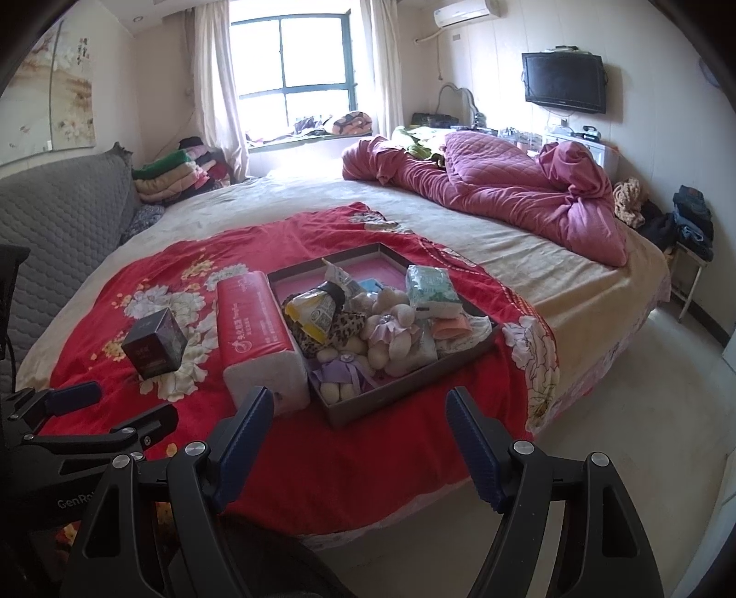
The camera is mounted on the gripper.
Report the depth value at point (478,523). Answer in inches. 21.6in.
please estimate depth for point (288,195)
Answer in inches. 44.9in.
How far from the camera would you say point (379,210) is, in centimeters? 84.3cm.
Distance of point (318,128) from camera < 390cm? Yes.
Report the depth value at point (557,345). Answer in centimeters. 34.4cm.
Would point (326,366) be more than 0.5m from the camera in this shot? No.
